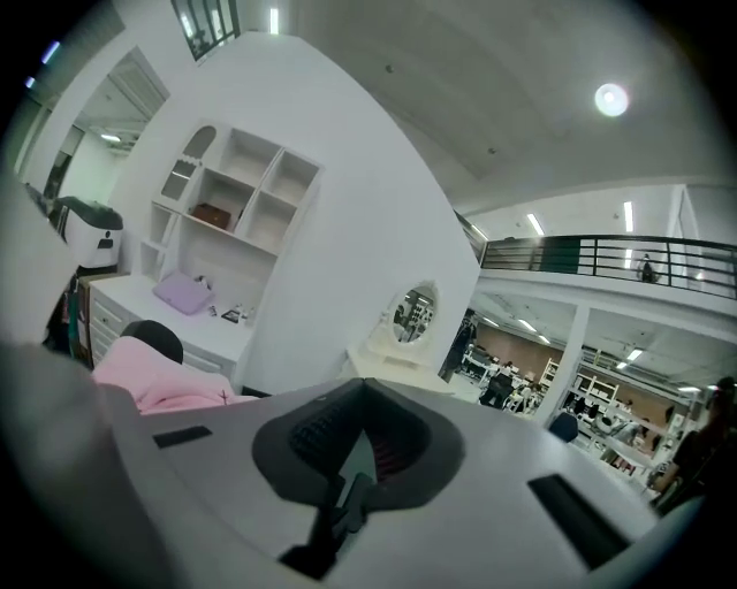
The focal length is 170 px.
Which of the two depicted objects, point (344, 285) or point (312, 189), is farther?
point (344, 285)

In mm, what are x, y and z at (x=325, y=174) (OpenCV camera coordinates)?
(-315, -941, 1193)

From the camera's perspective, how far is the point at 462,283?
1824mm

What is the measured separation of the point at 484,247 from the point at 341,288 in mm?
4690

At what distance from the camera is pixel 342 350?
1.473 metres

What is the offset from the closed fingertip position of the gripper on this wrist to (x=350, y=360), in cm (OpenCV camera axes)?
(-11.3, 47.9, 123.2)

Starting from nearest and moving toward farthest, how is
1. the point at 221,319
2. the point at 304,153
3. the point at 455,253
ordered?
1. the point at 221,319
2. the point at 304,153
3. the point at 455,253

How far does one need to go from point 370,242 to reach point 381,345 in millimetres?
914

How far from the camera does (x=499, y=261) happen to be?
3.676 meters

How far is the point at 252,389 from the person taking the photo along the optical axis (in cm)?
127.2

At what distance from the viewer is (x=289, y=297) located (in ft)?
4.106

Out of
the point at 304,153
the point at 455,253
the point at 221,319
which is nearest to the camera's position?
the point at 221,319

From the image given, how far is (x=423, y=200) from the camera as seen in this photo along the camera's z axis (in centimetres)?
151.7

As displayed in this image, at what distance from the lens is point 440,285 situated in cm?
171.3

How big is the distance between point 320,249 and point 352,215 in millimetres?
375

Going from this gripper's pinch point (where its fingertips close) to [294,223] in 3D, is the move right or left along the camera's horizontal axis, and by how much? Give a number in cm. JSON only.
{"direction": "left", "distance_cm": 43.6}

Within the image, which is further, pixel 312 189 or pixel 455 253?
pixel 455 253

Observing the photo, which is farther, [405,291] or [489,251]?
[489,251]

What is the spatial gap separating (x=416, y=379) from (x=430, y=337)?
48.6cm

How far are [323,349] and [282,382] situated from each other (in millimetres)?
469

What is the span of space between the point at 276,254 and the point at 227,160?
0.914 metres

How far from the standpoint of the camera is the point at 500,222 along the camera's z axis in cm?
489.4

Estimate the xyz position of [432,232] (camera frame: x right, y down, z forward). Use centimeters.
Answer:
(65.6, -60.2, 160.1)

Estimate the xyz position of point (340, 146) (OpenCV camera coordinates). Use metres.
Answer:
(-0.211, -1.234, 1.195)

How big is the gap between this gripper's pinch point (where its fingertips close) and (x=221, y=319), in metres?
1.243

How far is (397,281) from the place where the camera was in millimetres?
1547

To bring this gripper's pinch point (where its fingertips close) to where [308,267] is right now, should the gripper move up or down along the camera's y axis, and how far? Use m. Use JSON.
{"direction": "up", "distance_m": 0.254}
